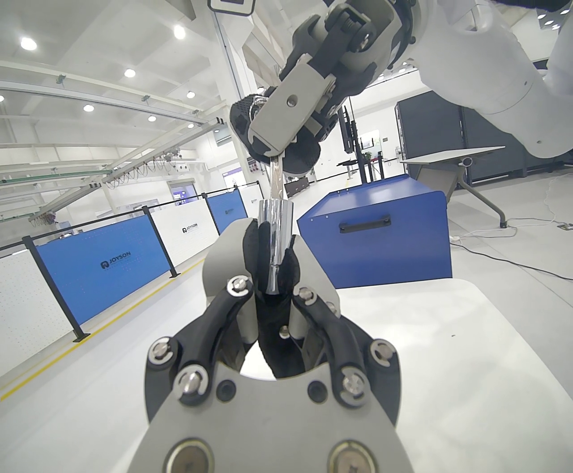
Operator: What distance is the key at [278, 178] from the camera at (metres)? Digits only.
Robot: 0.12
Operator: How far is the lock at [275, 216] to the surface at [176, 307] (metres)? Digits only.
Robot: 2.56
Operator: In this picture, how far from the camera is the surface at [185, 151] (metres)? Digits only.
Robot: 6.28
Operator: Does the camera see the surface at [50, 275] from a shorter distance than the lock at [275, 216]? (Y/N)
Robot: N
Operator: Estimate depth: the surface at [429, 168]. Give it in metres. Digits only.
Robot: 2.47
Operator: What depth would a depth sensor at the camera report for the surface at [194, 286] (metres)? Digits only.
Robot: 2.78
